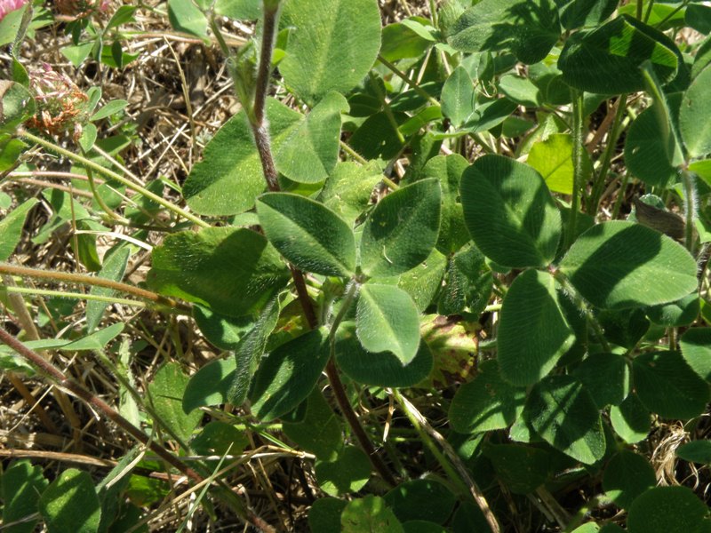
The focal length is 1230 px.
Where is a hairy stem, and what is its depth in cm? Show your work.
Position in the image: (576, 167)
Opposite edges: (569, 247), (579, 92)
Apparent span = sqrt((579 - 569)^2 + (247 - 92)^2) = 155 px
True span: about 3.9 cm
Distance from the camera = focal length * true span / apparent span = 1230 * 3.9 / 155 = 30.9 cm
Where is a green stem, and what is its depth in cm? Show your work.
Position in the image: (111, 175)
Opposite edges: (19, 129), (209, 225)
Apparent span = sqrt((209 - 19)^2 + (225 - 129)^2) = 213 px
True span: about 5.7 cm
Distance from the camera = focal length * true span / apparent span = 1230 * 5.7 / 213 = 32.9 cm
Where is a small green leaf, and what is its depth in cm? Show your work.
Position in the image: (218, 268)
Opposite edges: (154, 263), (287, 274)
Apparent span = sqrt((287 - 154)^2 + (274 - 263)^2) = 133 px
True span: about 3.0 cm
Distance from the camera = focal length * true span / apparent span = 1230 * 3.0 / 133 = 27.7 cm
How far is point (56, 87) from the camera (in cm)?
35.8
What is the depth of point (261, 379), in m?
0.276
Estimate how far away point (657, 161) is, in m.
0.295
